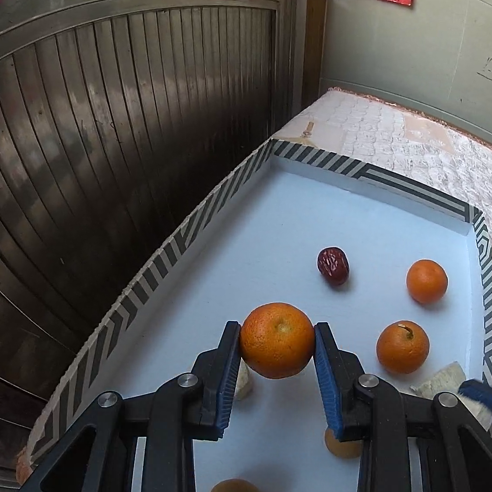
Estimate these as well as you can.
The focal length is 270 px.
From the camera's view, the space between the orange mandarin @ (277, 340) and the dark ribbed metal shutter lies on which side of the orange mandarin @ (277, 340), right or left? Left.
If each half of the frame held a separate inventory, which half's inventory, right or left, would contain the red date? Right.
If the dark ribbed metal shutter should be pushed toward the orange mandarin @ (277, 340), do the fingers go on its right or left side in the camera image? Left.
After a quarter turn clockwise of the image, which of the dark ribbed metal shutter or the red date lies closer to the right edge? The dark ribbed metal shutter.
Which side edge of the frame is the white tray @ (367, 178) farthest from: left or right? Left.
